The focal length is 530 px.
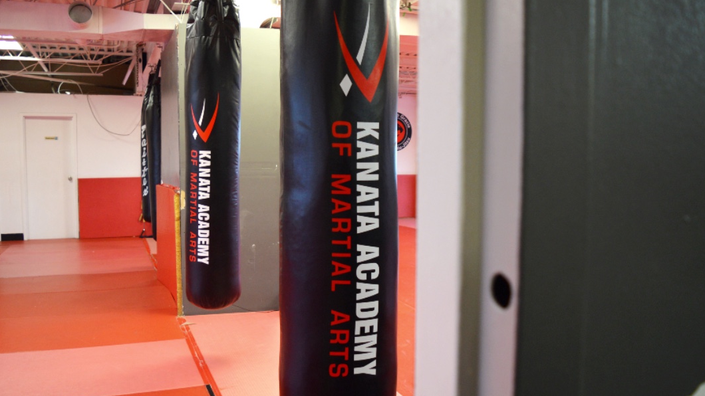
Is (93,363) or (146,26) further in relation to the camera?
(146,26)

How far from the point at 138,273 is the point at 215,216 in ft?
14.4

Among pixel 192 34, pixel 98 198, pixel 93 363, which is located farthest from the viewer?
pixel 98 198

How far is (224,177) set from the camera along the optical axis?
3.19 meters

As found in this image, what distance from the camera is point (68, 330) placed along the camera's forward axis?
4443 mm

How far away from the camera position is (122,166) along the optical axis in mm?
10309

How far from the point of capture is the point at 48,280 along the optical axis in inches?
254

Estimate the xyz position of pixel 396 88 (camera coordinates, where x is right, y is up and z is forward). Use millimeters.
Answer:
(126, 319, 1542)

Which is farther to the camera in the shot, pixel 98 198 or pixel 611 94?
pixel 98 198

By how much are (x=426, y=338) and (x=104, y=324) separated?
189 inches

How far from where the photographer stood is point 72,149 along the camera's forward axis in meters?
10.00

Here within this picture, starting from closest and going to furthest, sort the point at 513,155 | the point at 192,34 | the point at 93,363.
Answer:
1. the point at 513,155
2. the point at 192,34
3. the point at 93,363

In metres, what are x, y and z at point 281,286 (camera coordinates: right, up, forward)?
(-0.21, -0.27, 1.58)

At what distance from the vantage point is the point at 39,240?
32.4ft

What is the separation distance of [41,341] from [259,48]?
10.2 feet

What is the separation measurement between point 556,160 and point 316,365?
45.7 inches

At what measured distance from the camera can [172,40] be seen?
209 inches

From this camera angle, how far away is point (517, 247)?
0.44 m

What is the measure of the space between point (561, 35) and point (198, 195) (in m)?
2.95

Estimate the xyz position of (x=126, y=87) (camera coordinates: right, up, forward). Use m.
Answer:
(-4.96, 2.43, 11.47)

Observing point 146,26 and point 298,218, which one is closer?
point 298,218

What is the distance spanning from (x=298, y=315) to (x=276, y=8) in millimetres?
4438

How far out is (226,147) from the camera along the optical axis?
3179 millimetres
